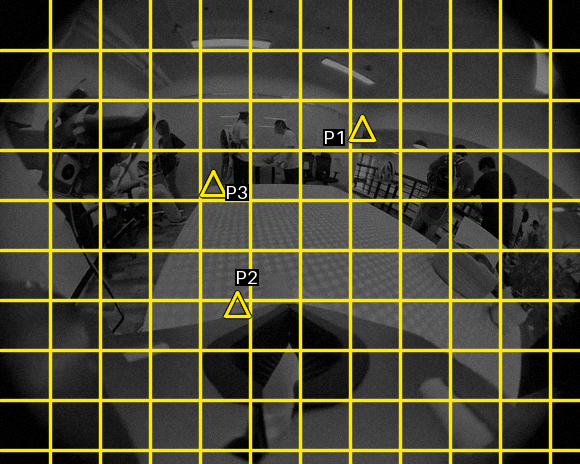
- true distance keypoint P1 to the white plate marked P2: 510 cm
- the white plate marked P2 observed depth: 18 cm
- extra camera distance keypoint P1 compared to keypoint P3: 43 cm
